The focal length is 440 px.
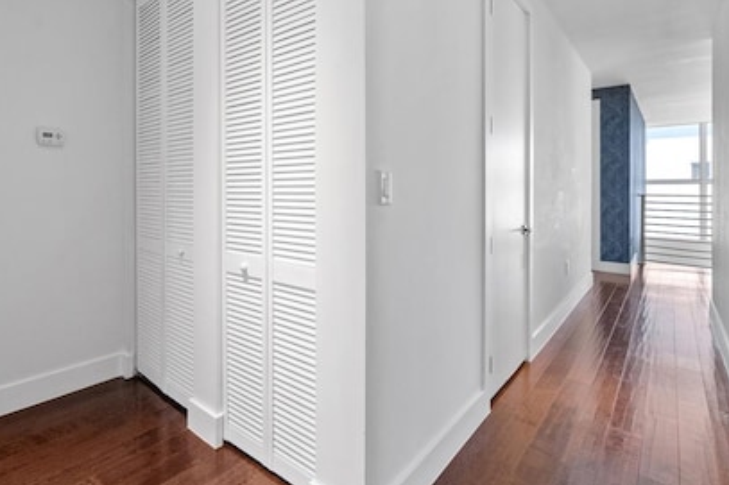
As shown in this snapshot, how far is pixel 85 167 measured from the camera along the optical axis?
2.31 m

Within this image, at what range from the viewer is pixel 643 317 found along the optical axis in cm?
450

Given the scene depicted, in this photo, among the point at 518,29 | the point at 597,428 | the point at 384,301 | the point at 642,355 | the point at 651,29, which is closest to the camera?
the point at 384,301

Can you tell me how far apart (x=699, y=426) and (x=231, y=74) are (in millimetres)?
2749

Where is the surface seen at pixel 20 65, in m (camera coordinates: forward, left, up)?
(1.96, 1.81, 0.93)

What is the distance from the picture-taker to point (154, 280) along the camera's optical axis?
7.93 feet

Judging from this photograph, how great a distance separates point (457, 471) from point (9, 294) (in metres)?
2.28

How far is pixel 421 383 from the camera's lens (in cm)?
181

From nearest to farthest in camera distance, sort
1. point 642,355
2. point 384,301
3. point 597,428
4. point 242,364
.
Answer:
point 384,301 < point 242,364 < point 597,428 < point 642,355

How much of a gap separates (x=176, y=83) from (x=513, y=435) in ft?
7.84

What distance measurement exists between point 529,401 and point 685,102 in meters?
6.78

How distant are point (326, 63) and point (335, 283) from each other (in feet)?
2.41

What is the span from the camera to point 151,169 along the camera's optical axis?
7.80 feet

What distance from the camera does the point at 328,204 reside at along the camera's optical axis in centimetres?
147

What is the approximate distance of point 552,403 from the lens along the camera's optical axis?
2.67m

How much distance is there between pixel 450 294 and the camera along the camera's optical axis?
6.68 ft

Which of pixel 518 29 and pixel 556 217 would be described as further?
pixel 556 217

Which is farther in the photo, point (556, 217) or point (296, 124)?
point (556, 217)

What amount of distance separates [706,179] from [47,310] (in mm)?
9181

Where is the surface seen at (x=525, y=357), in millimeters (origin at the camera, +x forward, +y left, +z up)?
(3222, -1005, -720)

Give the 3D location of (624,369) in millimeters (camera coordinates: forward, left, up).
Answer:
(3224, -1585, -768)

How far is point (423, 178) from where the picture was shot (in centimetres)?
174
